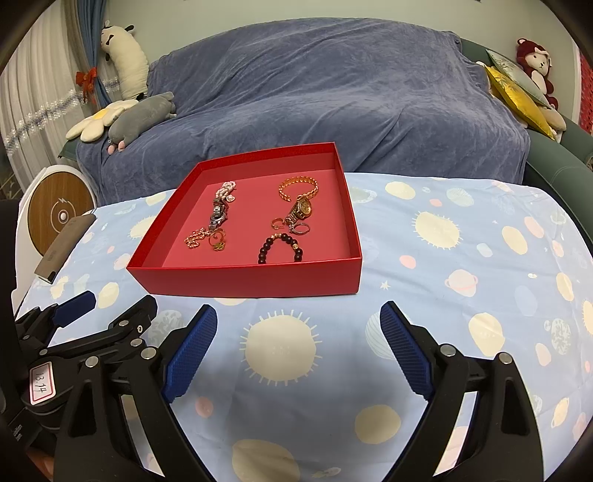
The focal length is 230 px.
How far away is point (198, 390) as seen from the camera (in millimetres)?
150

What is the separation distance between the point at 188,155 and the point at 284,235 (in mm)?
721

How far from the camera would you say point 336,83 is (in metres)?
0.85

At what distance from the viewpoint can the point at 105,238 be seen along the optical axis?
0.33 m

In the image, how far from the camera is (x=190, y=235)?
28.9 centimetres

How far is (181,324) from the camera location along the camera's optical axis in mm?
197

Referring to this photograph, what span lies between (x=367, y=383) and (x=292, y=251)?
0.15 meters

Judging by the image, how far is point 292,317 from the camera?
195mm

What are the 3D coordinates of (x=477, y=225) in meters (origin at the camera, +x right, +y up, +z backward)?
(0.246, 0.021, -0.240)

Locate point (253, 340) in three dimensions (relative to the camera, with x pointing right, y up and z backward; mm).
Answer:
(-38, -86, -183)

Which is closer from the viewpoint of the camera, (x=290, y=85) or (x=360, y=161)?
(x=360, y=161)

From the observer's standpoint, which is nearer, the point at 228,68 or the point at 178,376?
the point at 178,376

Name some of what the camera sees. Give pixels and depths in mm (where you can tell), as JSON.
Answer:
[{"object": "red shallow box", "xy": [245, 284], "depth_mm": 195}, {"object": "gold watch", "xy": [302, 210], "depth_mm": 279}, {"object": "dark bead bracelet", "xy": [280, 247]}]

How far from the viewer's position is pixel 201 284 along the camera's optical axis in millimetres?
201

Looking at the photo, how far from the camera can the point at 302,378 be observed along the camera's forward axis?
0.15m

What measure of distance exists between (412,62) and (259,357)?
1.35 metres

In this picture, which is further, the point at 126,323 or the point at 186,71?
the point at 186,71

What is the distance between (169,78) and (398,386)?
5.670 feet
